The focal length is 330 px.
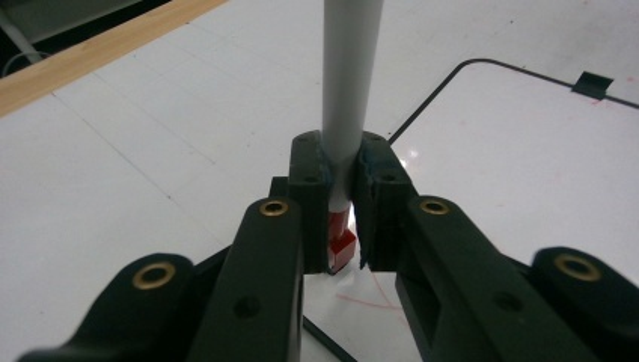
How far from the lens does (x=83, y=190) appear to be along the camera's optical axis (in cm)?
17.9

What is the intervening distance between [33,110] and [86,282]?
15.6 centimetres

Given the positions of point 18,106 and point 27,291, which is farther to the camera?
point 18,106

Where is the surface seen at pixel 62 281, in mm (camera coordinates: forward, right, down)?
(147, -117, 45)

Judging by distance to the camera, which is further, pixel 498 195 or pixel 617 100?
pixel 617 100

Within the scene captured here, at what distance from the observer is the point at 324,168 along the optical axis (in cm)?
9.0

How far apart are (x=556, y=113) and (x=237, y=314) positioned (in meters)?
0.210

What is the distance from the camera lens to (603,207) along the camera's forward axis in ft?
0.485

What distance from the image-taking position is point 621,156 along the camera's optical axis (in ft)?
0.541

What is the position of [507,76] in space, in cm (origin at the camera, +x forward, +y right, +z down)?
(21.0, 12.1, -6.8)

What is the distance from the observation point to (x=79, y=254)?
0.509ft

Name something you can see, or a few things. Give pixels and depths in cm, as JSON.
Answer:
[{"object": "marker", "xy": [347, 83], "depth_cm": 8.0}, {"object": "thin red stroke", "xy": [371, 305], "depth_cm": 12.9}]

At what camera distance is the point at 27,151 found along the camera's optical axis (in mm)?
201

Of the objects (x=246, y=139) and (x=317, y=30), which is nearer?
(x=246, y=139)

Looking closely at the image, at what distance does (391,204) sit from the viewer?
3.23 inches

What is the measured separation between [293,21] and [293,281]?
0.272m

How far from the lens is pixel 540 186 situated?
6.18 inches

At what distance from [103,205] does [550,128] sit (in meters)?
0.246
